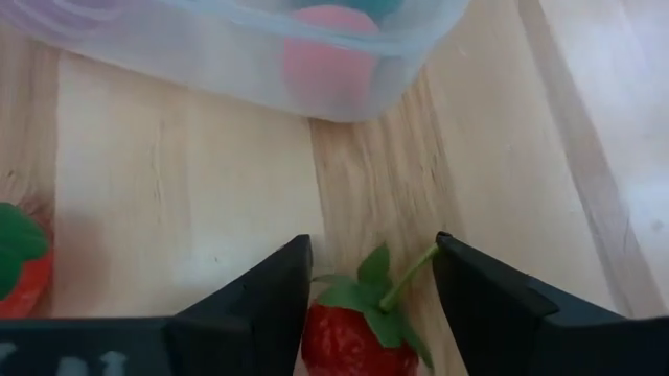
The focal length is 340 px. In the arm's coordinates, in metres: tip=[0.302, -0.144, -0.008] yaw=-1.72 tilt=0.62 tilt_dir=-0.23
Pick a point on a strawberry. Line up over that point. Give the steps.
Strawberry: pixel (361, 341)
Spot straight below the gripper: (368, 251)
Gap right in the image ≈ -0.004 m
Gap up in the image ≈ -0.025 m
Image right, in the arm's axes = (cos(yaw), sin(yaw)) = (cos(-1.72), sin(-1.72)) = (-0.149, -0.989)
Image up, in the arm's axes = (-sin(yaw), cos(yaw)) = (0.989, -0.149)
Move = gap right × image right + gap up × image up = -0.004 × (-0.149, -0.989) + (-0.025) × (0.989, -0.149) = (-0.024, 0.008) m
Goal = tip + move = (0.302, -0.144) + (-0.024, 0.008) = (0.278, -0.136) m
Length of the move = √((-0.024)² + 0.008²) = 0.025 m
Lined up before the move (within 0.02 m)? 0.025 ≥ 0.02, so no
